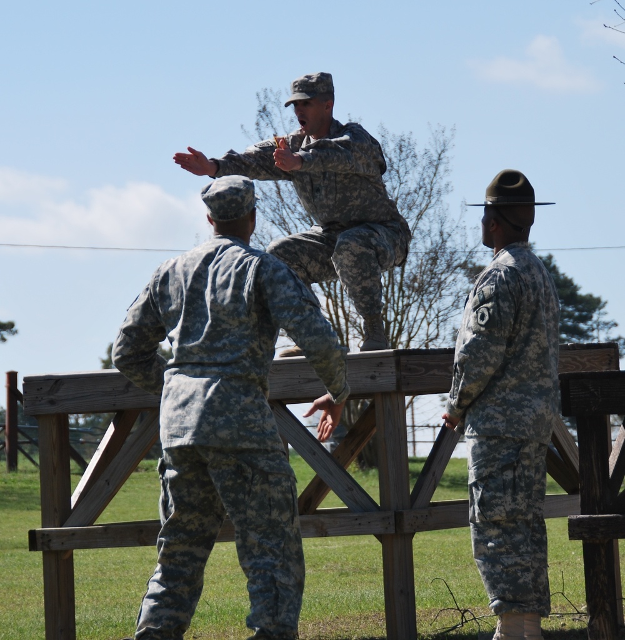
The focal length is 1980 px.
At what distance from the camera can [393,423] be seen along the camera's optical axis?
12.2 metres

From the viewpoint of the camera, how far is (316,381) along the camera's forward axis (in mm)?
12195

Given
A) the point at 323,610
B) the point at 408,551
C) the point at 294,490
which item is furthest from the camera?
the point at 323,610

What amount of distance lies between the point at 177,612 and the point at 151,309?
4.78 feet

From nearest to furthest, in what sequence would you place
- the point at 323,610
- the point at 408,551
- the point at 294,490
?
the point at 294,490
the point at 408,551
the point at 323,610

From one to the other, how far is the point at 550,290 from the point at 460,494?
1578 inches

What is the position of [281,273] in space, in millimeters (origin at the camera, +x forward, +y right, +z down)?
(8156, -128, -192)

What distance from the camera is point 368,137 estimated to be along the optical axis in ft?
39.6

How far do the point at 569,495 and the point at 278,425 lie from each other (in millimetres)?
2419

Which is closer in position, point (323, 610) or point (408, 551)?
point (408, 551)

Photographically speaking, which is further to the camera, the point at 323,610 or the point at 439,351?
the point at 323,610

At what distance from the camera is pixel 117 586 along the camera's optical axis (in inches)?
889

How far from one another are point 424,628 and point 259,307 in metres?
6.17

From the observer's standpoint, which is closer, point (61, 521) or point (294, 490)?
point (294, 490)

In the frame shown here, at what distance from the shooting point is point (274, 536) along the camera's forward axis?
789cm

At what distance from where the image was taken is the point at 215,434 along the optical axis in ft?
25.9

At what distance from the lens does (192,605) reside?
8250 millimetres

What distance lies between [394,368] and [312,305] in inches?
153

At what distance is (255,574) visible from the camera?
7.84 metres

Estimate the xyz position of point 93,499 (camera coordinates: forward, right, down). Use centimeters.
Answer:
(1251, -139, 113)

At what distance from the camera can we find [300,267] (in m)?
12.5

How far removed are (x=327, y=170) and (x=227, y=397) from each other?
3.47 m

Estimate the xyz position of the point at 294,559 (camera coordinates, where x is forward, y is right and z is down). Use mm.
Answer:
(7965, -74, 963)
